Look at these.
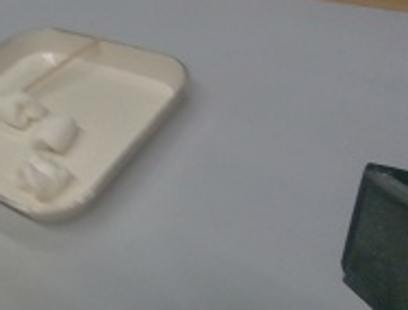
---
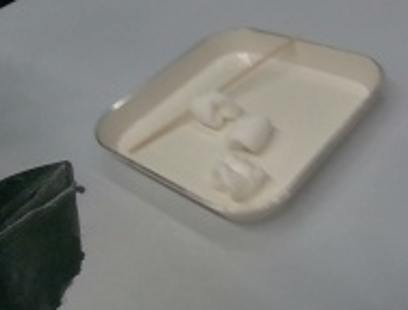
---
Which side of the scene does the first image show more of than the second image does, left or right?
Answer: Right
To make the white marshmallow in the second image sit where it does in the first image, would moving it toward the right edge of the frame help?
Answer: No
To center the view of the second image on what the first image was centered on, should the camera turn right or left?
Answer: Right
